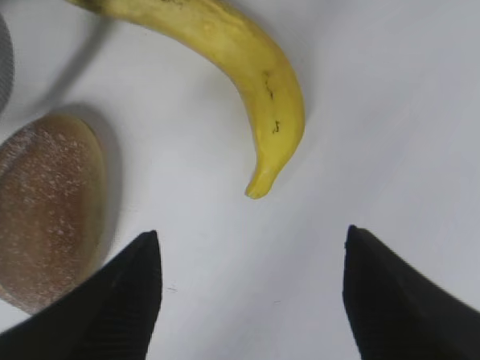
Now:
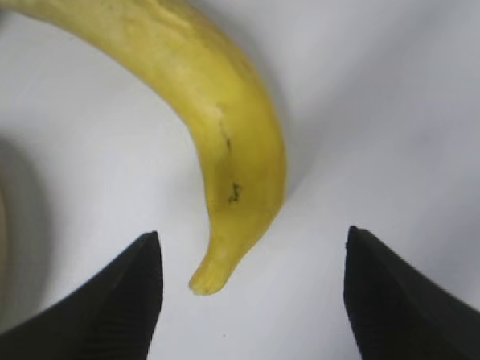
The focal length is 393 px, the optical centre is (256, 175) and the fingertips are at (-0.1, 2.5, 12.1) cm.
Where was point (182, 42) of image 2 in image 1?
[239, 34]
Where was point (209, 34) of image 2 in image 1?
[255, 28]
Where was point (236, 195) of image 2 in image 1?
[278, 128]
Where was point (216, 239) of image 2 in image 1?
[263, 159]
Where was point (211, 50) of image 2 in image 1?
[257, 37]
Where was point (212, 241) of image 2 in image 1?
[260, 161]
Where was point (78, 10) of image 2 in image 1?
[171, 17]
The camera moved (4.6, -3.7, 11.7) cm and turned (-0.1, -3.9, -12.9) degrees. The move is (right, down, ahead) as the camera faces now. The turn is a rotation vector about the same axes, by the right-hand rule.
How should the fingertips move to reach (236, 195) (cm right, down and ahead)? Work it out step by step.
In image 1: (278, 128)
Lens distortion: small
Without the rotation = (278, 128) rotated by (0.1, 3.9, 12.9) degrees = (315, 136)
Parallax in x = 315 - 236 = 79 px
Pixels from centre = 315 - 256 = 59 px
Depth = (focal length · move right - pixels from centre · move ahead) / parallax = (393 · 4.6 - 59 · 11.7) / 79 = (1807.8 - 690.3) / 79 = 1117.5 / 79 = 14.1 cm
Right of the camera = (x - centre x) · depth / focal length = (236 - 256) · 14.1 / 393 = -0.7 cm
Down from the camera = (y - centre y) · depth / focal length = (195 - 175) · 14.1 / 393 = 0.7 cm
From the fingertips = (right, down, depth) - fingertips = (-0.7, 0.7, 14.1) - (-0.1, 2.5, 12.1) = (-0.6, -1.8, 2.0) cm
Would the fingertips close on that exact spot? no
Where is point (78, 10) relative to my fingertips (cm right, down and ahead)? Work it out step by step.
In image 1: (171, 17)
Lens distortion: small
Without the rotation = (171, 17) rotated by (0.1, 3.9, 12.9) degrees = (235, 6)
Parallax in x = 235 - 78 = 157 px
Pixels from centre = 235 - 256 = -21 px
Depth = (focal length · move right - pixels from centre · move ahead) / parallax = (393 · 4.6 - (-21) · 11.7) / 157 = (1807.8 - (-245.7)) / 157 = 2053.5 / 157 = 13.1 cm
Right of the camera = (x - centre x) · depth / focal length = (78 - 256) · 13.1 / 393 = -5.9 cm
Down from the camera = (y - centre y) · depth / focal length = (10 - 175) · 13.1 / 393 = -5.5 cm
From the fingertips = (right, down, depth) - fingertips = (-5.9, -5.5, 13.1) - (-0.1, 2.5, 12.1) = (-5.8, -8.0, 1.0) cm
Would the fingertips close on that exact spot? no
